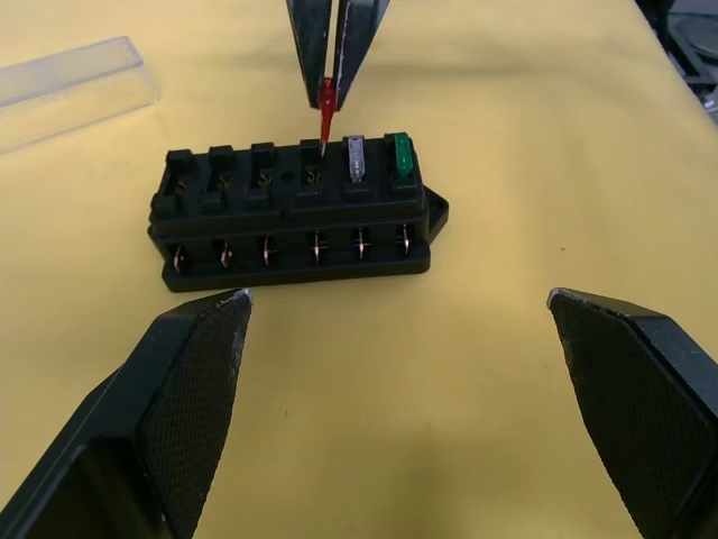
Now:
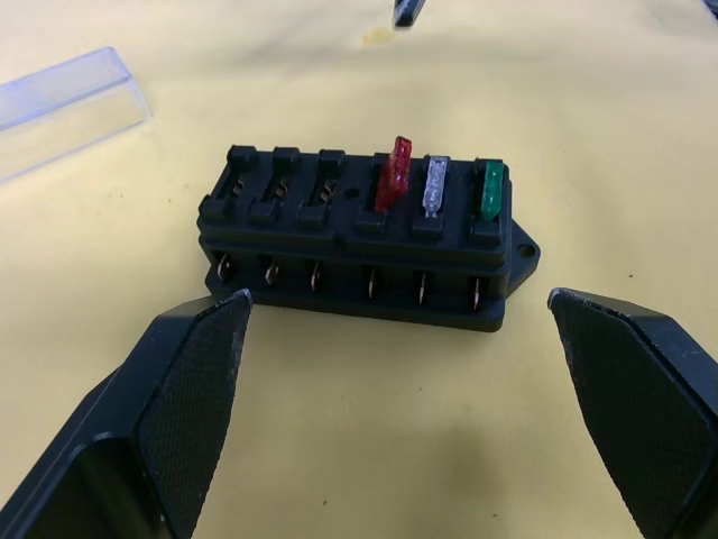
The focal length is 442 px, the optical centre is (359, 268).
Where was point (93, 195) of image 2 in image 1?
[102, 164]
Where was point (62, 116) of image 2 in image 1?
[76, 93]
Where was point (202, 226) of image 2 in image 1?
moved
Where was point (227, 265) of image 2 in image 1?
moved
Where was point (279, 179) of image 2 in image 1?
moved
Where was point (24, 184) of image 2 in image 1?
[39, 150]
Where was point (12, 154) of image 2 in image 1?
[29, 124]
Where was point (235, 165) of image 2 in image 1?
moved
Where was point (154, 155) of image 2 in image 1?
[159, 132]
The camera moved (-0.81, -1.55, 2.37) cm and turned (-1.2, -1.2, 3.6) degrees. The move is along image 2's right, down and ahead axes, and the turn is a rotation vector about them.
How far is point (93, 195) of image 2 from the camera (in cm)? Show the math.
Same point in image 1: (102, 164)
Lens distortion: small
Corrected for the turn = (102, 164) rotated by (1.2, 1.2, -3.6) degrees = (107, 171)
Disparity in y = 171 − 195 = -24 px
Pixels from centre = 171 − 268 = -97 px
Depth = (focal length × move down − pixels from centre × move ahead) ÷ disparity = (442 × (-1.55) − (-97) × 2.37) ÷ (-24) = (-685.1 − (-229.89)) ÷ (-24) = -455.21 ÷ (-24) = 19.0 cm
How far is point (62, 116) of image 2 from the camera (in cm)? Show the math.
Same point in image 1: (76, 93)
Lens distortion: small
Corrected for the turn = (76, 93) rotated by (1.2, 1.2, -3.6) degrees = (76, 102)
Disparity in x = 76 − 62 = 14 px
Pixels from centre = 76 − 359 = -283 px
Depth = (focal length × move right − pixels from centre × move ahead) ÷ disparity = (442 × (-0.81) − (-283) × 2.37) ÷ 14 = (-358.02 − (-670.71)) ÷ 14 = 312.69 ÷ 14 = 22.3 cm
